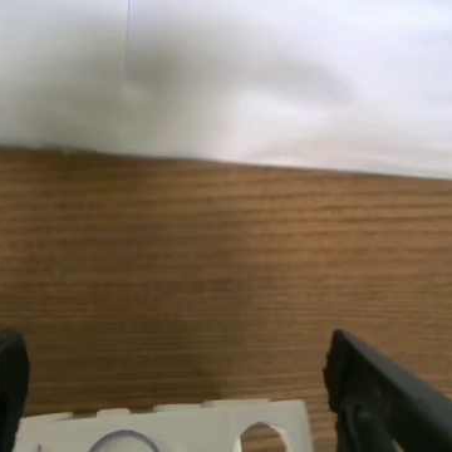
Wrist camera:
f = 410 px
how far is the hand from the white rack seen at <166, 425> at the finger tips 3.2 centimeters
